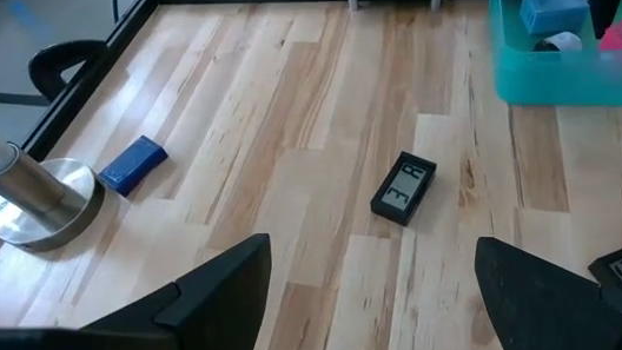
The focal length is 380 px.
The small black clock at pixel (404, 189) is how far from the camera?
[A] 20.7 inches
[B] 12.7 inches
Answer: [B] 12.7 inches
Which object, the surface at (296, 43) or the surface at (481, 172), has more distance to the camera?
[A] the surface at (296, 43)
[B] the surface at (481, 172)
Answer: [A] the surface at (296, 43)
the depth at the surface at (196, 83)?
[A] 18.9 inches
[B] 33.5 inches
Answer: [A] 18.9 inches
